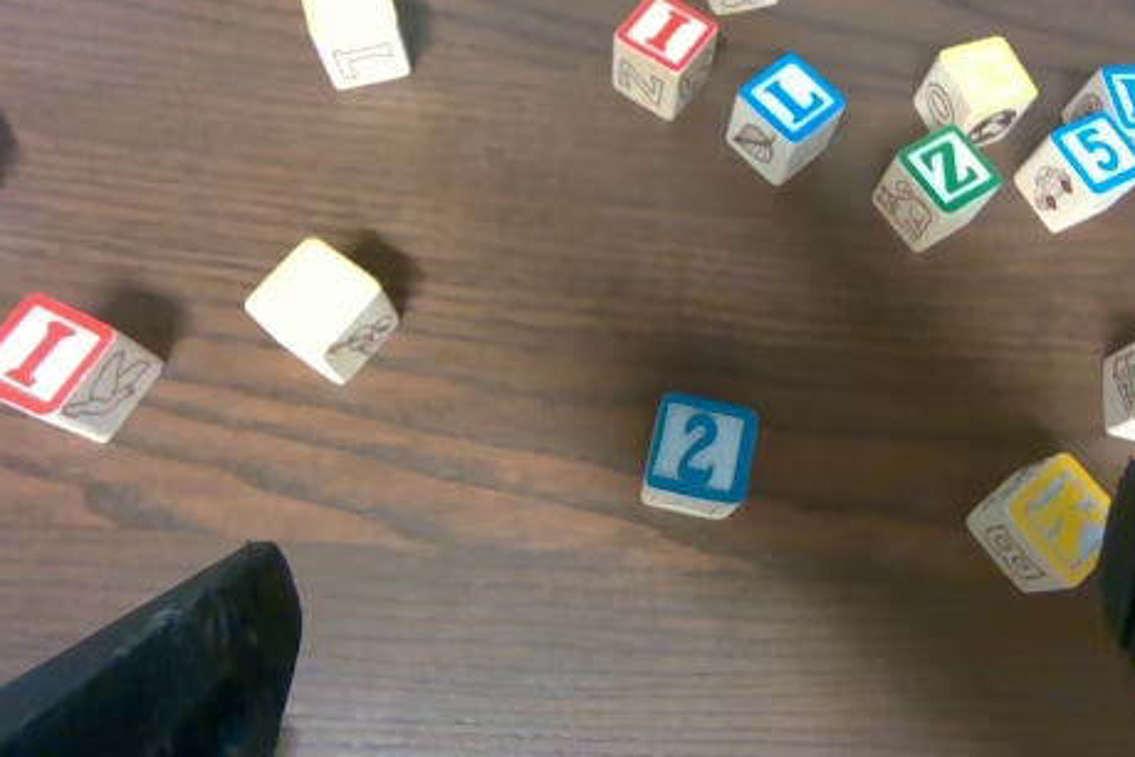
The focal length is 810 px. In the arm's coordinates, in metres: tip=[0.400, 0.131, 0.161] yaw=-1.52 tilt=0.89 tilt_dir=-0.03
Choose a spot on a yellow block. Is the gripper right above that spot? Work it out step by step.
Yellow block: pixel (1057, 508)
Spot straight below the gripper: (629, 661)
Offset right in the picture: about 0.127 m
Offset up in the picture: about 0.043 m
Picture right, in the arm's axes = (cos(yaw), sin(yaw)) = (cos(-1.52), sin(-1.52)) = (0.051, -0.999)
Picture up, in the arm's axes = (-sin(yaw), cos(yaw)) = (0.999, 0.051)
Move = offset right * picture right + offset up * picture up = 0.127 * (0.051, -0.999) + 0.043 * (0.999, 0.051) = (0.049, -0.125) m
New position = tip + move = (0.400, 0.131) + (0.049, -0.125) = (0.449, 0.006) m
Distance to move = sqrt(0.049^2 + (-0.125)^2) = 0.134 m
Lined up (within 0.02 m)? 0.134 >= 0.02, so no
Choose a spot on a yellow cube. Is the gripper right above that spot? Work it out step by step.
Yellow cube: pixel (975, 92)
Spot straight below the gripper: (629, 661)
Offset right in the picture: about 0.123 m
Offset up in the picture: about 0.199 m
Picture right, in the arm's axes = (cos(yaw), sin(yaw)) = (cos(-1.52), sin(-1.52)) = (0.051, -0.999)
Picture up, in the arm's axes = (-sin(yaw), cos(yaw)) = (0.999, 0.051)
Move = offset right * picture right + offset up * picture up = 0.123 * (0.051, -0.999) + 0.199 * (0.999, 0.051) = (0.205, -0.113) m
New position = tip + move = (0.400, 0.131) + (0.205, -0.113) = (0.605, 0.018) m
Distance to move = sqrt(0.205^2 + (-0.113)^2) = 0.234 m
Lined up (within 0.02 m)? 0.234 >= 0.02, so no
